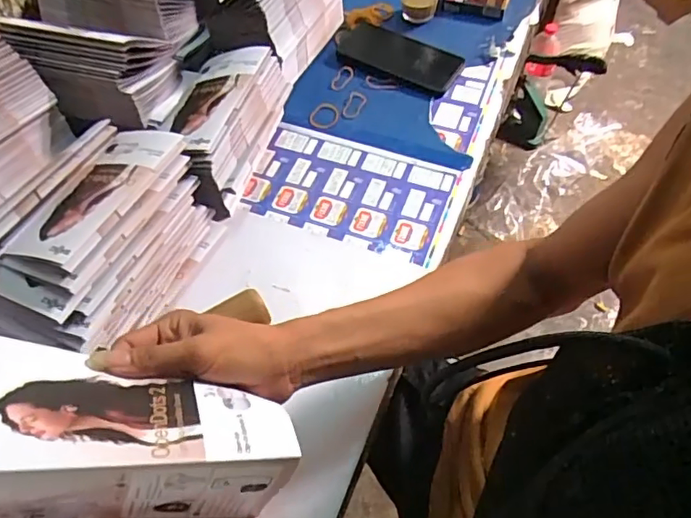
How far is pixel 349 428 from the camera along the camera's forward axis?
48.9cm

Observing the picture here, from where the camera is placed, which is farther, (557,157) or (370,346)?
(557,157)

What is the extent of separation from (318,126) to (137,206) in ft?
0.892

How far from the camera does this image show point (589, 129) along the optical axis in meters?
1.698

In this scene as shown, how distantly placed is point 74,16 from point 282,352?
0.568 m

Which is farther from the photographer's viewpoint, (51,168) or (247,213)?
(247,213)

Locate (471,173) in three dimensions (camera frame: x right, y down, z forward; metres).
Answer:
(0.149, -0.101, 0.642)

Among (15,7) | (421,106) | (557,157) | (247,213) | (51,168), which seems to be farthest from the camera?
(557,157)

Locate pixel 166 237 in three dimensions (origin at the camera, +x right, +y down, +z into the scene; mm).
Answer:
(-177, -21, 539)

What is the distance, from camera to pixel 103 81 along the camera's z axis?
591mm

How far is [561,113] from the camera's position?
1.704 metres

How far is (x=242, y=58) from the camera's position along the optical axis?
2.108ft

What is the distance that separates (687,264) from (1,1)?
34.71 inches

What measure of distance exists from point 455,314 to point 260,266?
9.39 inches

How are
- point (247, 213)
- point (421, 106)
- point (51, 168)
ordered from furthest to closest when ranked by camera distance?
1. point (421, 106)
2. point (247, 213)
3. point (51, 168)

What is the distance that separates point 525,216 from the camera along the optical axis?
1.561 m

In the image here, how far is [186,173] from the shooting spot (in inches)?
22.15

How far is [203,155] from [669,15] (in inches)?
30.05

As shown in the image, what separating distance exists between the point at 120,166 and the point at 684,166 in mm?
477

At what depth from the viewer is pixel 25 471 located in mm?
252

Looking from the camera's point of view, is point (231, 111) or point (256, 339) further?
point (231, 111)

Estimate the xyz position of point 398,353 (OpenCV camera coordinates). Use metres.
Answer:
(0.041, 0.074, 0.424)

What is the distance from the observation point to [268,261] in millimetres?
588
